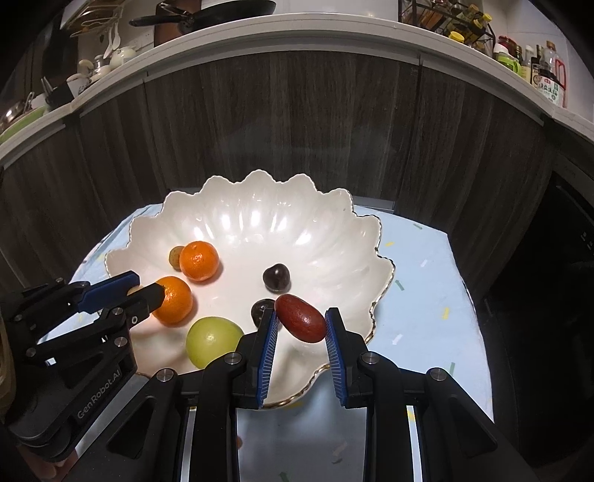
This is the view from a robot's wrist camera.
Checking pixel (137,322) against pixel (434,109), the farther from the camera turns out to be pixel (434,109).
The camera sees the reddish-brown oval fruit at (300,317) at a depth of 10.8cm.
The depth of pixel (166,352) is 16.7cm.
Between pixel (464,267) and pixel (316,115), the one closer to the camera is pixel (316,115).
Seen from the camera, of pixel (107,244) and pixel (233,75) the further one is pixel (233,75).
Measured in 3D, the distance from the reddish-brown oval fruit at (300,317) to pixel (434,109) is 44.9cm.
